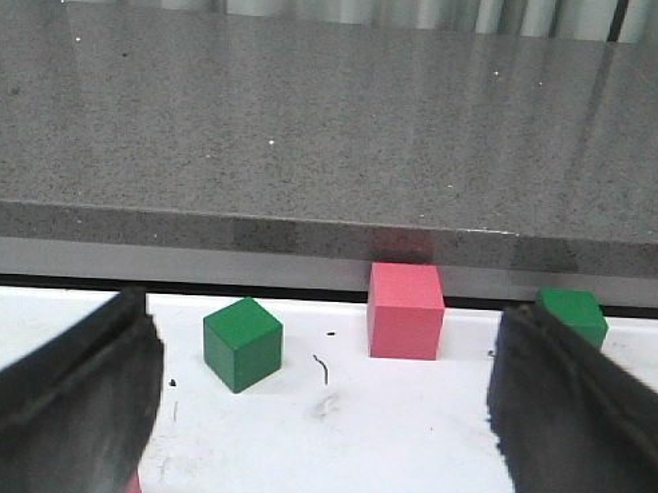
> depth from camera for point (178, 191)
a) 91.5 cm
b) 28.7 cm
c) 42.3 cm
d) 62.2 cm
d)
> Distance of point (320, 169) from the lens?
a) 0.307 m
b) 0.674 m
b)
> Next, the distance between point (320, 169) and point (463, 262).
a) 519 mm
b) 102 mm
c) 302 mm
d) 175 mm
d)
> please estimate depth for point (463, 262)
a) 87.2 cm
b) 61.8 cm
b)
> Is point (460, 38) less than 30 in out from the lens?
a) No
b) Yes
a)
